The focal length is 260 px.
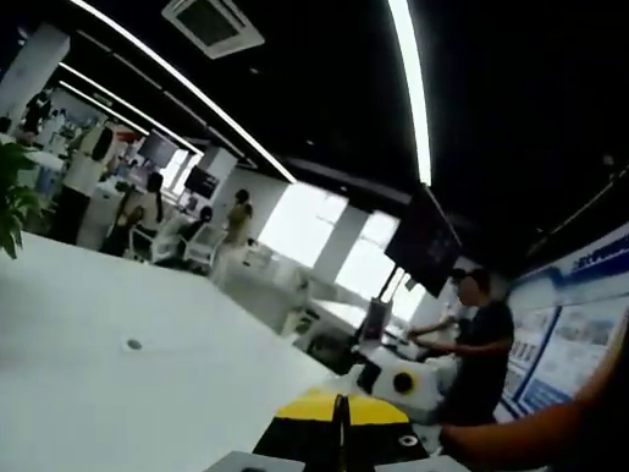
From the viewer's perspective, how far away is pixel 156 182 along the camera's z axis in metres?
2.366

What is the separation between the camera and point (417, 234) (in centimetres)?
102.9

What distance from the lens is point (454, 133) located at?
7.625 feet

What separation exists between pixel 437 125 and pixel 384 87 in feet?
2.270

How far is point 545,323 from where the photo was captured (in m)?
1.747

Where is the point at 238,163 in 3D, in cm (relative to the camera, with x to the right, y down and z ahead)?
(-212.4, -205.7, 683.7)

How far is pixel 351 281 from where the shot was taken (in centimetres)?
500.2

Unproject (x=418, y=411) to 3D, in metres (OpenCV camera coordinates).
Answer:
(0.096, 0.164, 0.189)

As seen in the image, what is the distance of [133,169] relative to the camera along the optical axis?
265.3 centimetres

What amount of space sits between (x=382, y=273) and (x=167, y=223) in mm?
3858

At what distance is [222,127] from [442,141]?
175.93 inches

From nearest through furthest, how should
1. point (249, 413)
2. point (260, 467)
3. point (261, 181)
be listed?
point (260, 467) → point (249, 413) → point (261, 181)

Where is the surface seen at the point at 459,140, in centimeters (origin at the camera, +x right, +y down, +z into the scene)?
(152.8, -110.7, 236.9)

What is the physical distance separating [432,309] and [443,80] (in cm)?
363.5

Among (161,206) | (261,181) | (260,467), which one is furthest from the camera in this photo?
(261,181)

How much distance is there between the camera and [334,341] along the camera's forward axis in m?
2.392

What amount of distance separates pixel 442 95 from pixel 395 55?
1.899 ft

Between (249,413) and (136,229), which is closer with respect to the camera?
(249,413)

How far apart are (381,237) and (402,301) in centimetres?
141.0

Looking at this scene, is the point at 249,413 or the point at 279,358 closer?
the point at 249,413

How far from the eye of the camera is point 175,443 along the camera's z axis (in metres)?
0.274

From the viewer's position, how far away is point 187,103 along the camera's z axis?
429.0 cm
